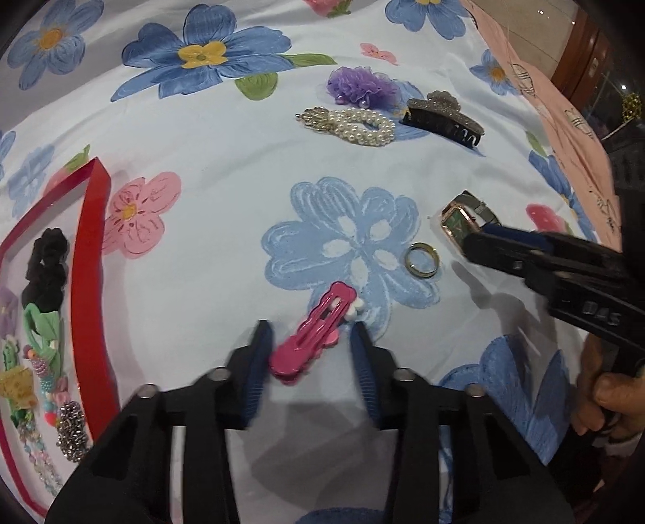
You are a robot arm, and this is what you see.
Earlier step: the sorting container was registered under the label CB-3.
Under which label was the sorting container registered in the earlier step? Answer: CB-3
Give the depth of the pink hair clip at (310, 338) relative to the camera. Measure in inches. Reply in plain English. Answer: Roughly 4.5 inches.
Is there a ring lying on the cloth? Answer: Yes, there is.
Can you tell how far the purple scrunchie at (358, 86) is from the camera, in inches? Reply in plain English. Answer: Roughly 8.4 inches from the viewpoint.
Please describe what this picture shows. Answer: Two black grippers are positioned over a floral cloth on which hair accessories, a ring and a watch are laid out, with a red-rimmed container of further accessories at the left.
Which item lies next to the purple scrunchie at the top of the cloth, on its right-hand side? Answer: A dark claw-style hair clip lies to the right of the purple scrunchie.
